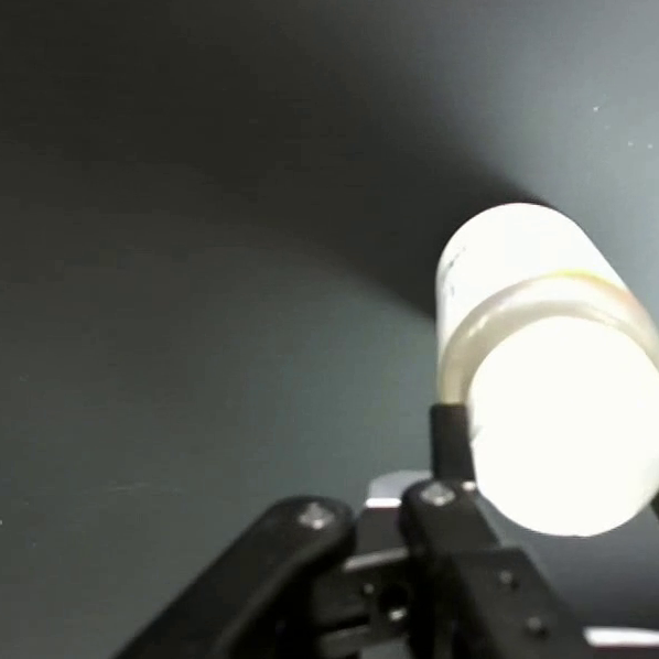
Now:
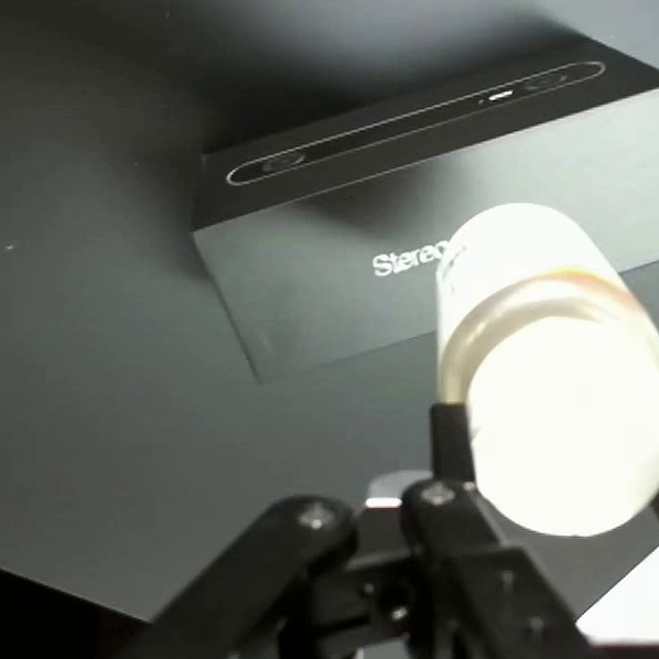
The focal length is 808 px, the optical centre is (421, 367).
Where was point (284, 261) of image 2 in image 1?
out of view
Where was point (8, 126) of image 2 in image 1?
hidden
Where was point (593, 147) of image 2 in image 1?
out of view
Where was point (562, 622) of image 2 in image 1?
on the gripper
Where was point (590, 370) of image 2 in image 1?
moved
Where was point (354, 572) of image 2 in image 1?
on the gripper
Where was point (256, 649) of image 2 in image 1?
on the gripper
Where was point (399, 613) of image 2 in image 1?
on the gripper
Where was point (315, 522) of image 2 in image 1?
on the gripper
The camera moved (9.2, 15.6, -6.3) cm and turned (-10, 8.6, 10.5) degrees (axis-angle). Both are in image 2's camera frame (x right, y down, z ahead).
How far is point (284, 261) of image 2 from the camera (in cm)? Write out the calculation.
Match in image 1: out of view, so can't triangulate
Depth by eye ≈ 32.2 cm
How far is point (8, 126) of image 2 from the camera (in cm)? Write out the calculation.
Match in image 1: hidden, so can't triangulate
Depth by eye ≈ 37.2 cm
